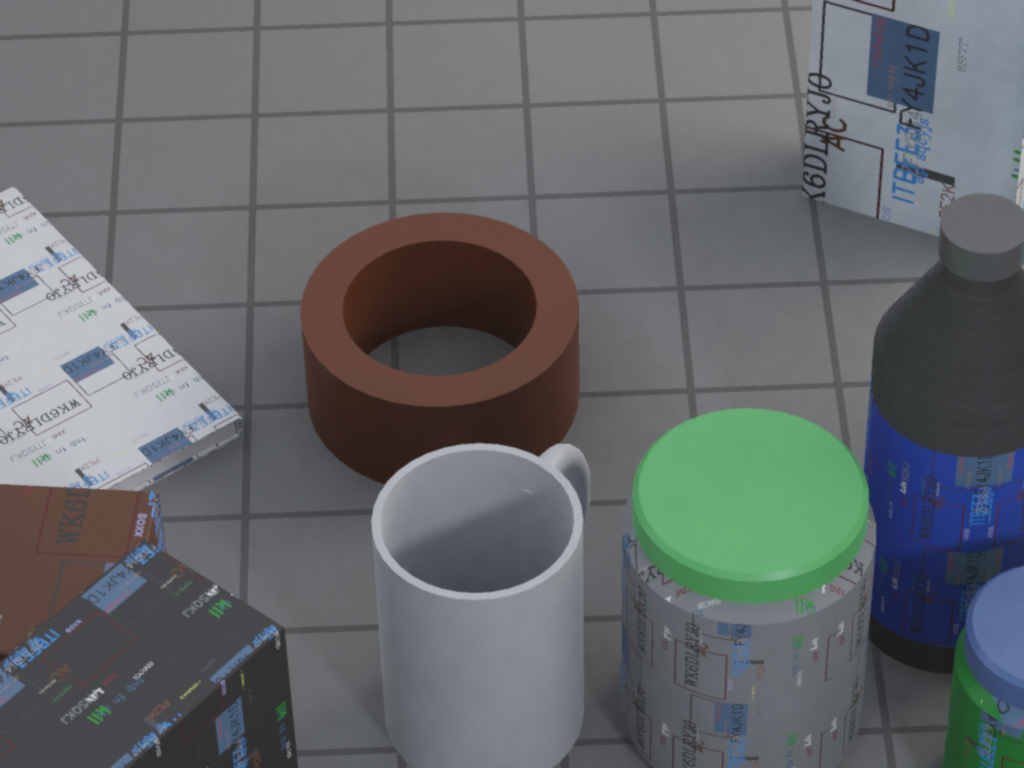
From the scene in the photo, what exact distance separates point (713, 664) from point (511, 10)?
0.460 metres

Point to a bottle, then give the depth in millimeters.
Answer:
(948,434), 1221 millimeters

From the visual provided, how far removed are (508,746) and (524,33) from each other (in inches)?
16.64

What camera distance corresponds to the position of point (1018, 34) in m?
1.383

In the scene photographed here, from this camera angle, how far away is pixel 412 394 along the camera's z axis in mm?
1349

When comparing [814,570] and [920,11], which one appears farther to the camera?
[920,11]

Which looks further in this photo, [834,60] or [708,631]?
[834,60]

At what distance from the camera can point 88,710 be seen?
43.24 inches

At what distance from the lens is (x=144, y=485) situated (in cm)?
138.3

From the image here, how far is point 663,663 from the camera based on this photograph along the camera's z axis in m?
1.229

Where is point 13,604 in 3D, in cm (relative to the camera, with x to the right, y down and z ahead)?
(-17.6, 7.8, 125.5)

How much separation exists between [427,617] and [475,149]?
0.354 m

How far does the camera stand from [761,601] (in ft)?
3.913

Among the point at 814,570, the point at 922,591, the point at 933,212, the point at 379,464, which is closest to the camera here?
the point at 814,570

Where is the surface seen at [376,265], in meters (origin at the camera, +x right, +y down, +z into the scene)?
(-0.054, -0.047, 1.405)

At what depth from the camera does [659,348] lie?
1.432 m

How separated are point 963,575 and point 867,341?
18.5cm

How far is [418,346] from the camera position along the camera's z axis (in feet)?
4.710
